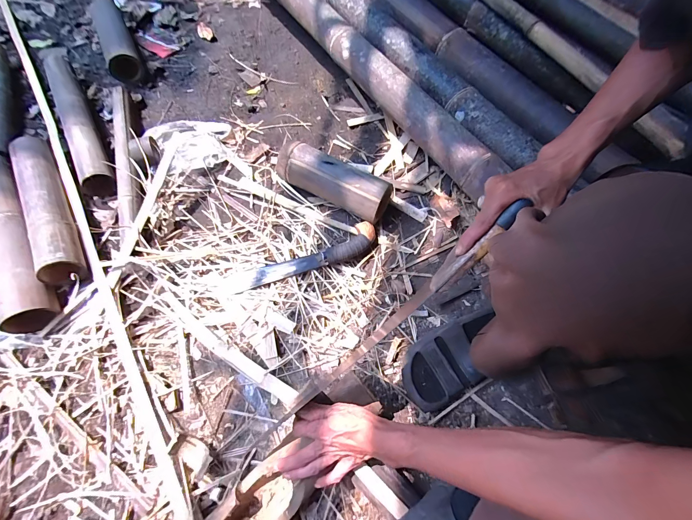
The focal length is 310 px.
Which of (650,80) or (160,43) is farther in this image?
(160,43)

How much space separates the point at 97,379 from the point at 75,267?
22.2 centimetres

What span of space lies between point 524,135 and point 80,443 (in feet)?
3.17

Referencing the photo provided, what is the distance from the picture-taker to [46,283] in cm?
58.0

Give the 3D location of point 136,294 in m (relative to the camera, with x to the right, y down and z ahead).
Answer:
(-0.410, 0.068, 0.597)

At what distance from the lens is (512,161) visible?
0.60m

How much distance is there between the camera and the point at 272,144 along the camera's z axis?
0.80 m

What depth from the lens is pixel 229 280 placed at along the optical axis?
595 mm

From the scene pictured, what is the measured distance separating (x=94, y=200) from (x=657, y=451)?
1.00m

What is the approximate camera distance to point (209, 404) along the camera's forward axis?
53.7 cm

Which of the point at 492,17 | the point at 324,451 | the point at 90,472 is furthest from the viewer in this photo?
the point at 492,17

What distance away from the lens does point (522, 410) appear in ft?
1.73

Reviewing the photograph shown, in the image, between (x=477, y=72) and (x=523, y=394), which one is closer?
(x=523, y=394)

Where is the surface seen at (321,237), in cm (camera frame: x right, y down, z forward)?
(-5.4, -5.0, 67.0)

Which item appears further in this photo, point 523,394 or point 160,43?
point 160,43

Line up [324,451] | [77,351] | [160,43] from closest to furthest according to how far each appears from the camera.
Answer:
[324,451], [77,351], [160,43]

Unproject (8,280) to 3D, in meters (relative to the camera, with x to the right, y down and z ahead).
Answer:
(-0.613, 0.037, 0.554)

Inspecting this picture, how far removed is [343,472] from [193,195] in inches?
25.35

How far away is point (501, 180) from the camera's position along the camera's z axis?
13.43 inches

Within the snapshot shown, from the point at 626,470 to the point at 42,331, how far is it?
846 millimetres

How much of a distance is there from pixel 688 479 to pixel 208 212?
0.77 m

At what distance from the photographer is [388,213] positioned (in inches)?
27.00

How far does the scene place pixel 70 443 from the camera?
1.673 ft
